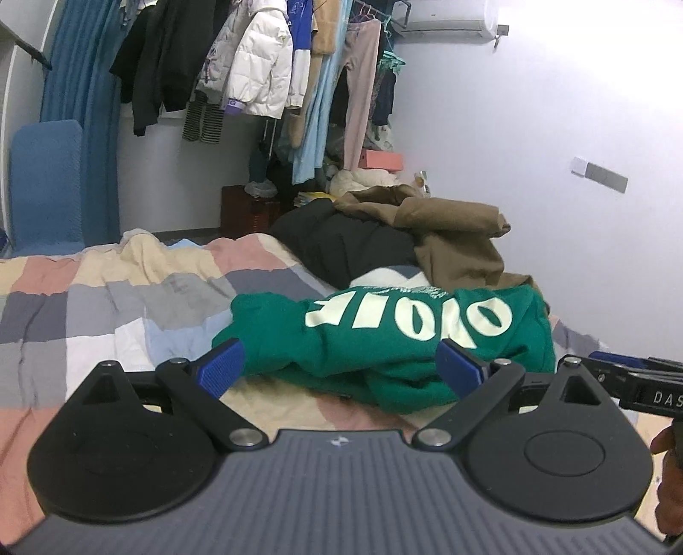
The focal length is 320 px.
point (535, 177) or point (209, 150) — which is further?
point (209, 150)

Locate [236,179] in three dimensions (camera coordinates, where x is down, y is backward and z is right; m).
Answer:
(-0.768, -2.584, -0.915)

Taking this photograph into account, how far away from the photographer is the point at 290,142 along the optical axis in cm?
171.5

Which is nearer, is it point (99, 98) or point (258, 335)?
point (258, 335)

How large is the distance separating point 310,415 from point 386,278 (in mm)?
342

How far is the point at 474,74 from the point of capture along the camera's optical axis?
187.1cm

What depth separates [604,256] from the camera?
1.422m

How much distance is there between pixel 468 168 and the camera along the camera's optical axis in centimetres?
204.7

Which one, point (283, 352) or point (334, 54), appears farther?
point (334, 54)

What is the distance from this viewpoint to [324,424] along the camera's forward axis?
0.422m

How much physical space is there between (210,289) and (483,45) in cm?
243.9

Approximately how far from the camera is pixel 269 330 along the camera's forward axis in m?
0.449

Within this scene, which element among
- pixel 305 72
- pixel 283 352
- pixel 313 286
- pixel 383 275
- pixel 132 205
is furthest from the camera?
pixel 132 205

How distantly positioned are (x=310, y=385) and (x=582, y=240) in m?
1.883

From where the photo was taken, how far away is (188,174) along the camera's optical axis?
227.7 cm

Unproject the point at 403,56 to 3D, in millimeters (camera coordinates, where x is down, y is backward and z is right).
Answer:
(-1825, -2265, 534)

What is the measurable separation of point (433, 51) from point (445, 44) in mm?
122

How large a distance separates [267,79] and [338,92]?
0.687m

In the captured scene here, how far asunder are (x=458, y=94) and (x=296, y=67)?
1.321 metres

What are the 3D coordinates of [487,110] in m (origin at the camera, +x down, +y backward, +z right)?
(-1.107, -1.863, 1.023)

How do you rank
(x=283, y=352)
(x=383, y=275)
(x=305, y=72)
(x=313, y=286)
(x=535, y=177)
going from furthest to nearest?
1. (x=535, y=177)
2. (x=305, y=72)
3. (x=313, y=286)
4. (x=383, y=275)
5. (x=283, y=352)

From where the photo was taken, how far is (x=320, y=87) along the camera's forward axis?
63.06 inches

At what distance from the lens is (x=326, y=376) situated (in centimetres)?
44.9
